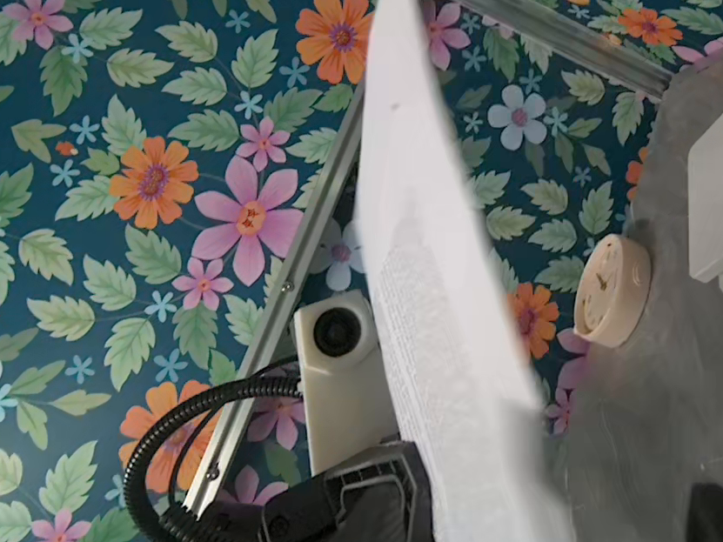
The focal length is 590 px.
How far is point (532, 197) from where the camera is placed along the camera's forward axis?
801 mm

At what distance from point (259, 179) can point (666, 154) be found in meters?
0.519

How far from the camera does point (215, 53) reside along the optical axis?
793mm

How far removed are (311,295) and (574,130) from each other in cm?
42.3

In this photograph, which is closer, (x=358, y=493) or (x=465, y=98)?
(x=358, y=493)

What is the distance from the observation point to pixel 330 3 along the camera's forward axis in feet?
2.588

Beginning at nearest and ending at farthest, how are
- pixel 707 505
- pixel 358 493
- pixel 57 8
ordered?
pixel 707 505, pixel 358 493, pixel 57 8

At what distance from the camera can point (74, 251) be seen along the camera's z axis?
2.651ft

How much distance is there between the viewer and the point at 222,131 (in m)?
0.798

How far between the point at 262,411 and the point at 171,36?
1.483ft

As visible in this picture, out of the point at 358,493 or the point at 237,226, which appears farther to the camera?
the point at 237,226

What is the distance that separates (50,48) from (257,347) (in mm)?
414

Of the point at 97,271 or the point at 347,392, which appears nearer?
the point at 347,392

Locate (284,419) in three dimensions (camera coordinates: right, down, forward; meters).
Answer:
(-0.083, 0.169, 0.822)

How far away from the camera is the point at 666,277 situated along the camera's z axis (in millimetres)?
575

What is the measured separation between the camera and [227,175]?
80.1cm

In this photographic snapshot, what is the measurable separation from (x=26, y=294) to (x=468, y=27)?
616 millimetres

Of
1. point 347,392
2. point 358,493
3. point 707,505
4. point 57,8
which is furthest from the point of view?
point 57,8

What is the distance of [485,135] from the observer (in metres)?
0.798

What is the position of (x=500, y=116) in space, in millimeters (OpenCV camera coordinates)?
(197, -205, 797)

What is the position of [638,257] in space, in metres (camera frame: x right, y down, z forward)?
(0.314, -0.011, 0.619)

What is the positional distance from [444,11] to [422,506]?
72.1 cm

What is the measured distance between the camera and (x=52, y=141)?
2.631ft
